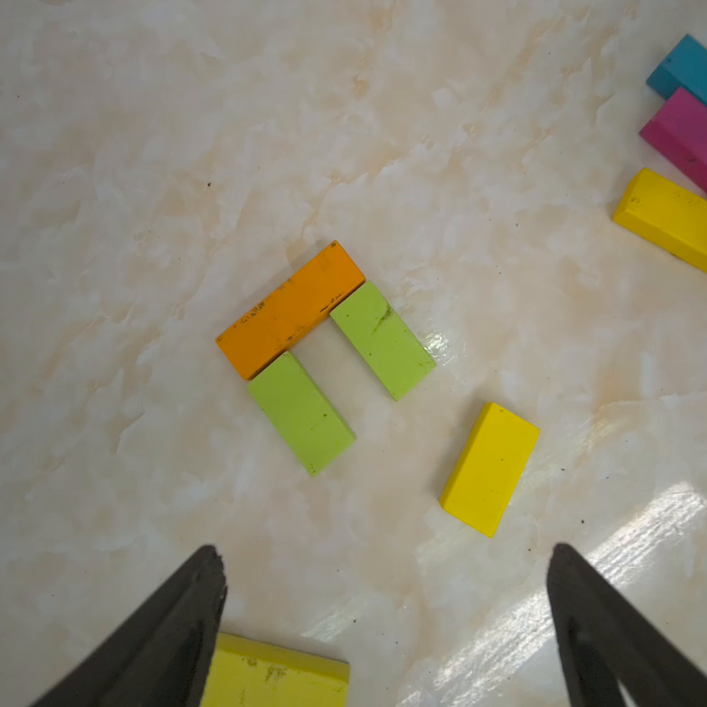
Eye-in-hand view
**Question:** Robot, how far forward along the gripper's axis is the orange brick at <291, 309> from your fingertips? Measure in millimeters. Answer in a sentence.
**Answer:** The remaining forward travel before the fingers are even with the orange brick at <291, 309> is 146 millimetres.

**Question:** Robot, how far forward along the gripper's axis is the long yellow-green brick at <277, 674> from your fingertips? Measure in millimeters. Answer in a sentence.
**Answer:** The remaining forward travel before the fingers are even with the long yellow-green brick at <277, 674> is 45 millimetres.

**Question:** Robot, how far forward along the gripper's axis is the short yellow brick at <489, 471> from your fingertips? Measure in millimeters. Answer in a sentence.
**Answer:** The remaining forward travel before the fingers are even with the short yellow brick at <489, 471> is 97 millimetres.

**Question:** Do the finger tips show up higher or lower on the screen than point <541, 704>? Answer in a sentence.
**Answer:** The finger tips are higher in the picture.

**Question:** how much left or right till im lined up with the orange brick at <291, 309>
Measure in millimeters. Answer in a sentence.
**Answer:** I need to move sideways to line up with the orange brick at <291, 309>, and the move is 54 millimetres left.

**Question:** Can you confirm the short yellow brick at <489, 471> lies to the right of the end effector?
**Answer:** Yes

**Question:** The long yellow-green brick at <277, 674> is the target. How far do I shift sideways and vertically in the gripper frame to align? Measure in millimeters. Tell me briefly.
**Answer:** The gripper should go 55 millimetres left and 139 millimetres down.

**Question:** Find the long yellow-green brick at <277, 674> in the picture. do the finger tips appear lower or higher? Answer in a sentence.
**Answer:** The finger tips are higher in the picture.

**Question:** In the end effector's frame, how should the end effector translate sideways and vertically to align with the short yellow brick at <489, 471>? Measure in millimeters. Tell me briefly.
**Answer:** Go 55 millimetres right and 63 millimetres down.

